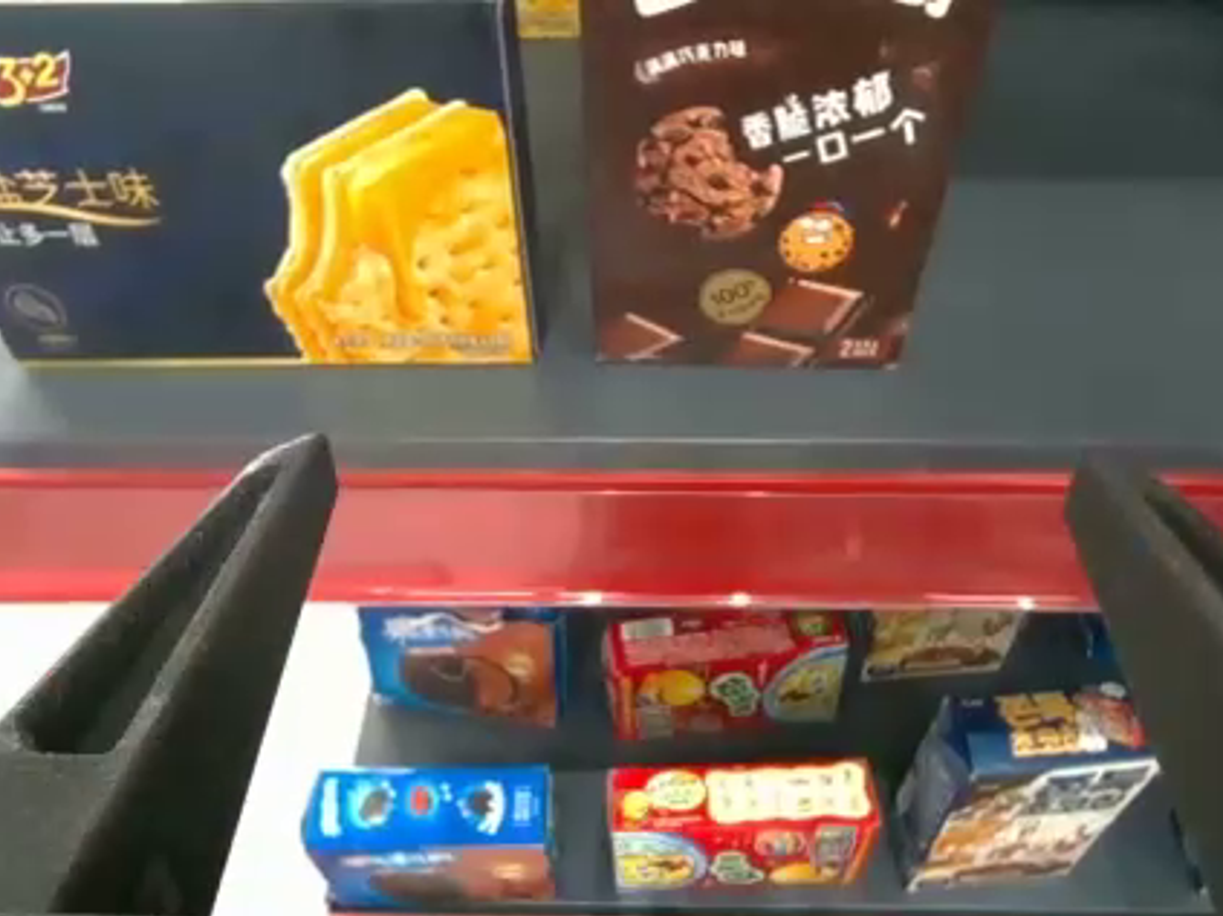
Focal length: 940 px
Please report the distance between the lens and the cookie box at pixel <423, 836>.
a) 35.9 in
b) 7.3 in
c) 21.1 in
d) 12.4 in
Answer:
c)
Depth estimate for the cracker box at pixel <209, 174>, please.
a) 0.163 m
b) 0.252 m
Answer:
b)
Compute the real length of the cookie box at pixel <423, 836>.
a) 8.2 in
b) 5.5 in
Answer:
b)
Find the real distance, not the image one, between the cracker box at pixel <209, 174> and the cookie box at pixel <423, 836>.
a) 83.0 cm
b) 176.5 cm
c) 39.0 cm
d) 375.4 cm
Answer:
c)
